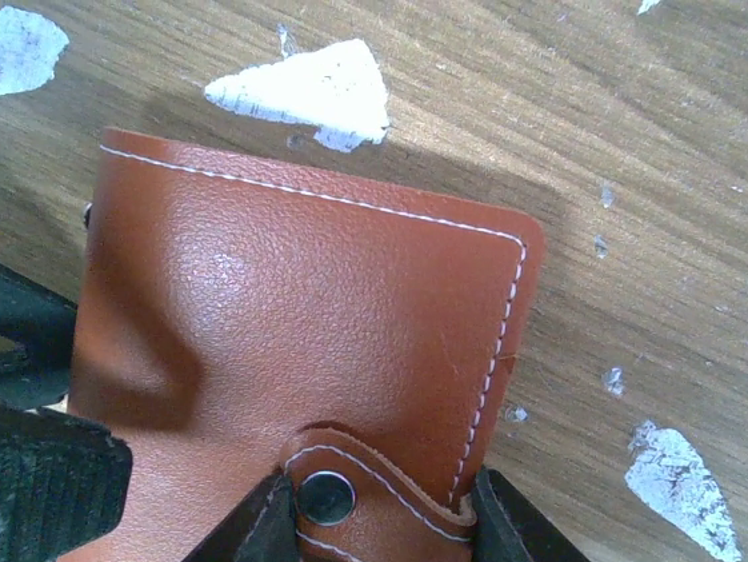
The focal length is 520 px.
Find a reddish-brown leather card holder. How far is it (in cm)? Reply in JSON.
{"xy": [304, 321], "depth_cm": 8.4}
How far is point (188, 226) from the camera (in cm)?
8.3
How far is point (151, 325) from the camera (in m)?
0.09
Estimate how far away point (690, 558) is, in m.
0.09
